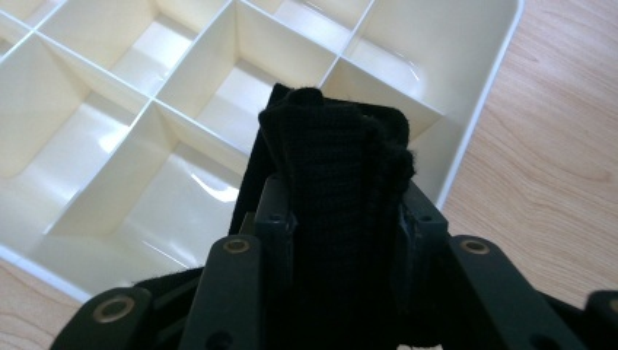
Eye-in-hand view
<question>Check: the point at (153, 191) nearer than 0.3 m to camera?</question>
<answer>Yes.</answer>
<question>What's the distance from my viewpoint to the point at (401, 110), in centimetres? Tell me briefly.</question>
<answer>The distance from the camera to the point at (401, 110) is 16.0 cm.</answer>
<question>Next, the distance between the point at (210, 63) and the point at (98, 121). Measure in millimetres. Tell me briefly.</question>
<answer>The distance of the point at (210, 63) from the point at (98, 121) is about 71 mm.</answer>
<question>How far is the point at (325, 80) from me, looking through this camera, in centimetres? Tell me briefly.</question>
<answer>The camera sees the point at (325, 80) at a depth of 15.2 cm.</answer>
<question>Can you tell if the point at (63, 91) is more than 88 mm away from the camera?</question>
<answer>Yes.</answer>
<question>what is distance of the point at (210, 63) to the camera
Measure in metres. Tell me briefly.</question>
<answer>Measured from the camera, the point at (210, 63) is 0.161 m away.</answer>
